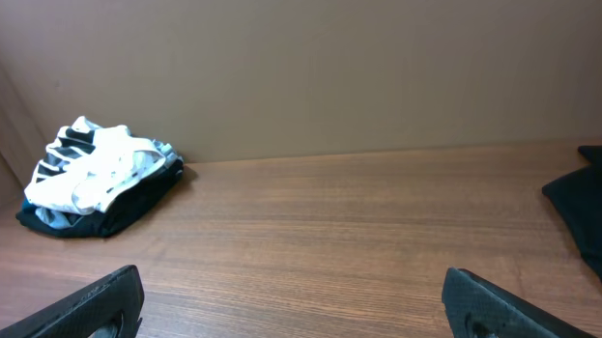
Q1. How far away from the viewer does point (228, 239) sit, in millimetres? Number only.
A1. 453

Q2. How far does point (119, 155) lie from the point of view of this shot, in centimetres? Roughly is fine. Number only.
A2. 59

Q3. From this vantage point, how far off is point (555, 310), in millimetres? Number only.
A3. 265

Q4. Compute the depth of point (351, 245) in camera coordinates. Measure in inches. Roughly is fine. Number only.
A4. 15

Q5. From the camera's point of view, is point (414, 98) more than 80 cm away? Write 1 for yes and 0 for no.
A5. 0

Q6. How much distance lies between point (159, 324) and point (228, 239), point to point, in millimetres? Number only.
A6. 142

